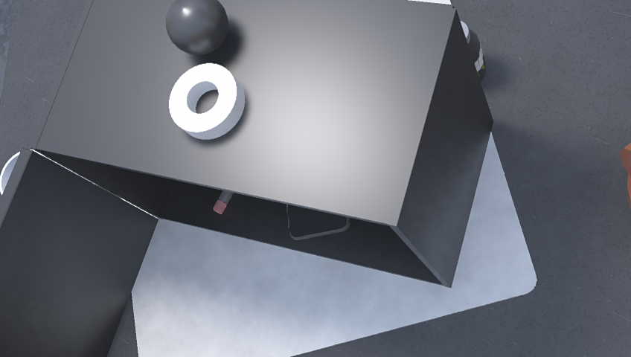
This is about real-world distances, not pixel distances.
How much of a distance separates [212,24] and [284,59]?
0.234 feet

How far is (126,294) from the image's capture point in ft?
3.259

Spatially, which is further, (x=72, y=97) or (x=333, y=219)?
(x=333, y=219)

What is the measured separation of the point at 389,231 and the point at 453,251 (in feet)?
0.283

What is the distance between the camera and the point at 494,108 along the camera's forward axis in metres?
0.931

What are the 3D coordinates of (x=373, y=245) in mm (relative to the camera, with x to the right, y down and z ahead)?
(66, 75, 916)

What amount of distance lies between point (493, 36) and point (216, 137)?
0.397 metres

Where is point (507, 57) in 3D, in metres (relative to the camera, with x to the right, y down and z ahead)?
(0.223, -0.140, 0.946)

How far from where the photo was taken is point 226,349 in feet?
3.086

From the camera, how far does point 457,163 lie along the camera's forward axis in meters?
0.801

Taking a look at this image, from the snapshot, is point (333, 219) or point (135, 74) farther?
point (333, 219)

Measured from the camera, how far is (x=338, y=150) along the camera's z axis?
690mm

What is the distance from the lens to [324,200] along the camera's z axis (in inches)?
26.76

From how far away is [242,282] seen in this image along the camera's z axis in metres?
0.961

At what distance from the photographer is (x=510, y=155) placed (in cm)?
90.7

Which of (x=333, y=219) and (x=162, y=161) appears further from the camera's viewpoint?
(x=333, y=219)

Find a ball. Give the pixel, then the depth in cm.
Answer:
(196, 25), 71.8 cm

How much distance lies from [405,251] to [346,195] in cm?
24.8
